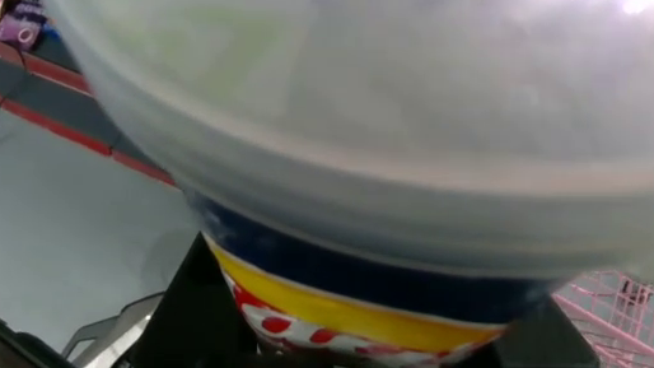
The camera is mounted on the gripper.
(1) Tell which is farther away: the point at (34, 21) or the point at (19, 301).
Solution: point at (19, 301)
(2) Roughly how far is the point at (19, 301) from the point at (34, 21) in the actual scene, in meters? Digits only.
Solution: 0.84
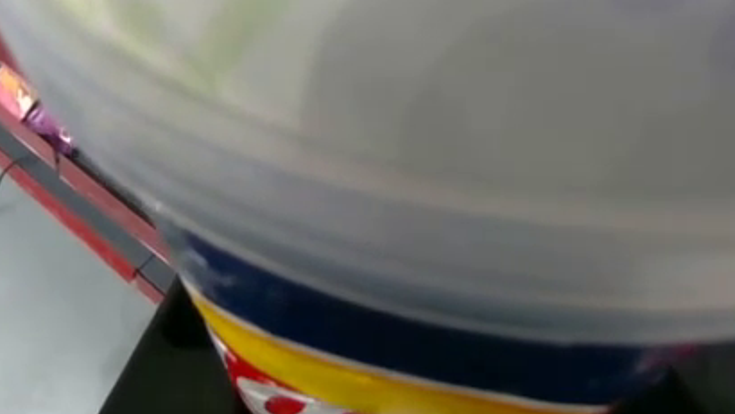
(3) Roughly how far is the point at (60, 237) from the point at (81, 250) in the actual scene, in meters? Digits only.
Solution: 0.07
